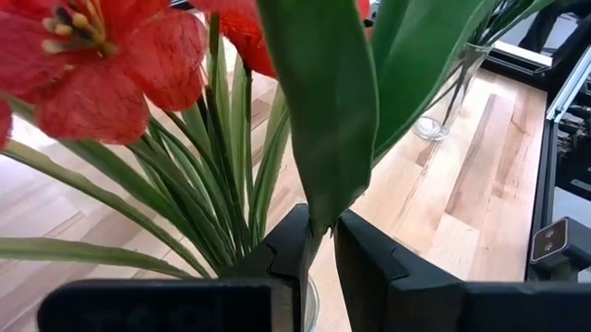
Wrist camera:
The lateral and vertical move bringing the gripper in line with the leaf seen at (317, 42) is 0.2 inches left and 2.3 inches up.
